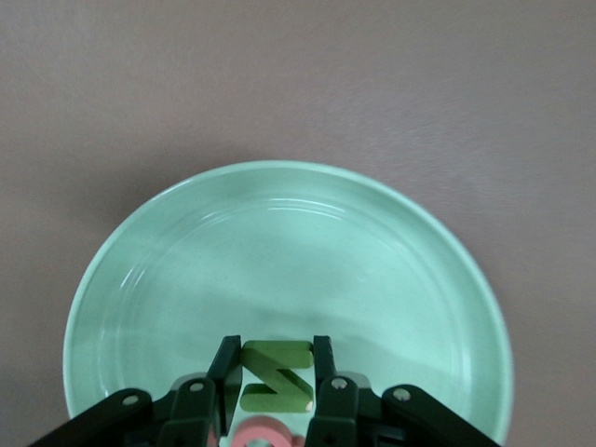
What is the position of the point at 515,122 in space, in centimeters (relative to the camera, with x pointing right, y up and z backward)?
(9.8, 4.7, -16.2)

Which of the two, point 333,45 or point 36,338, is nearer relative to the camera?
point 333,45

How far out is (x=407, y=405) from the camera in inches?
4.05

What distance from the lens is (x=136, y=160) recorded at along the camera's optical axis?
0.174 meters

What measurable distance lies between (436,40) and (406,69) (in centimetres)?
1.8

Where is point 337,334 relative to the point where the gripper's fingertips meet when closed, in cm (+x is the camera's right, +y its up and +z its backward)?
(2.9, 0.6, -1.2)

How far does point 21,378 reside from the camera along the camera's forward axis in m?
0.191

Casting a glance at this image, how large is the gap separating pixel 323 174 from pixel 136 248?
9.2 cm

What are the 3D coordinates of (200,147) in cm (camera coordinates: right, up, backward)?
(-4.7, 3.7, -17.2)

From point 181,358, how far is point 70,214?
3.59 inches

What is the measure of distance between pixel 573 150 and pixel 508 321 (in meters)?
0.085

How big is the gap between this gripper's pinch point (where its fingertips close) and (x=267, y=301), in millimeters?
26

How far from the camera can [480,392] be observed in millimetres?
160

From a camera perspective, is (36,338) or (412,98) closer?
(412,98)

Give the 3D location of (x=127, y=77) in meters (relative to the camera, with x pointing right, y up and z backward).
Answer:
(-0.082, 0.070, -0.170)

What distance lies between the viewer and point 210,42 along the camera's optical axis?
0.544ft

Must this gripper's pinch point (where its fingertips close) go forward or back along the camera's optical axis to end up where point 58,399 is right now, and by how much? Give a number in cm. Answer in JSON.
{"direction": "forward", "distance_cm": 2.7}

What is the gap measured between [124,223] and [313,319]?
0.317 ft

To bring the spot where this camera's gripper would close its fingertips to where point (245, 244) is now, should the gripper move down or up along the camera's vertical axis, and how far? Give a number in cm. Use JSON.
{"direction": "up", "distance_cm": 5.0}

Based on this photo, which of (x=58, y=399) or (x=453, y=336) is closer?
(x=453, y=336)

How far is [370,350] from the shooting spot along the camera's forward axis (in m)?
0.175

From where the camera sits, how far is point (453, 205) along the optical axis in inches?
6.62

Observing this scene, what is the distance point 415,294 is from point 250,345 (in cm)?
7.9

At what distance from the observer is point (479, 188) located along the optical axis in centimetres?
16.7

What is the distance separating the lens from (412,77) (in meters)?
0.163
